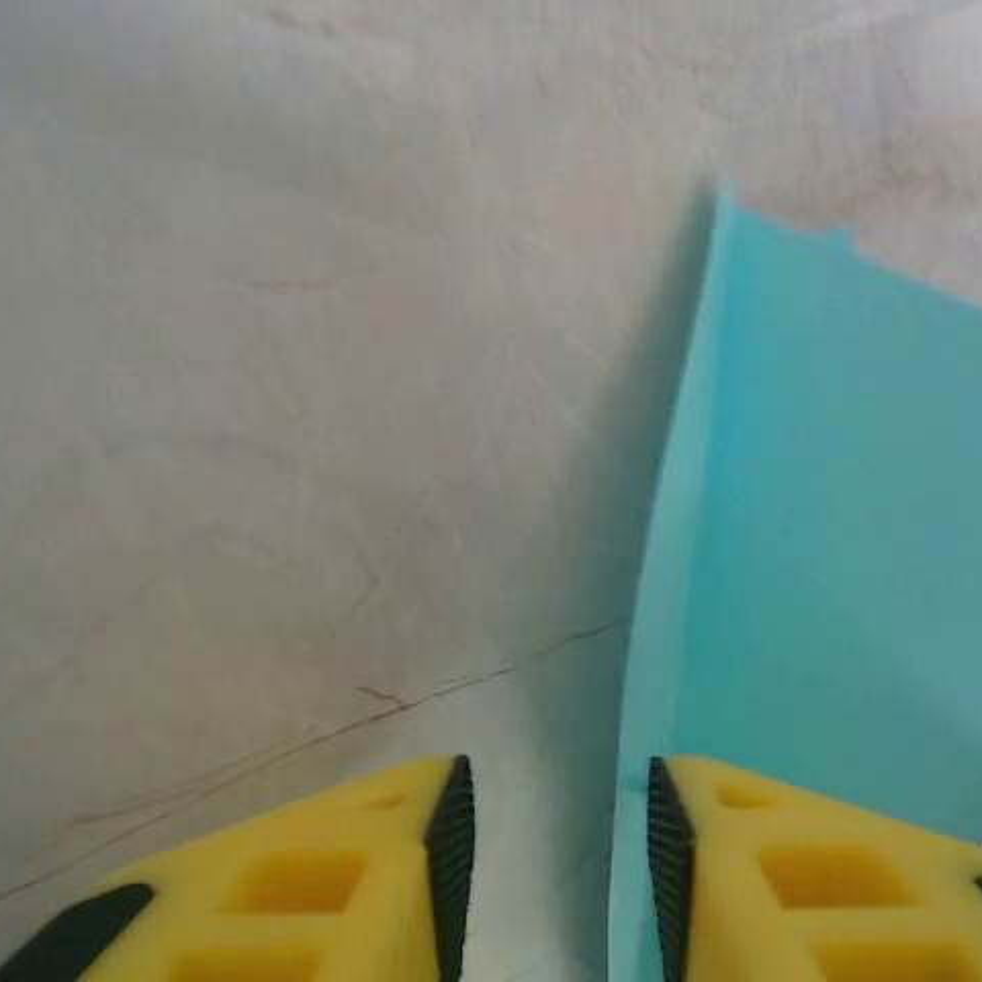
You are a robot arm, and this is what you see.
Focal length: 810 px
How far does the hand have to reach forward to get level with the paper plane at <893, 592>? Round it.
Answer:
Roughly 5 cm.
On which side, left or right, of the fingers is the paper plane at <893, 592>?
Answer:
Right.
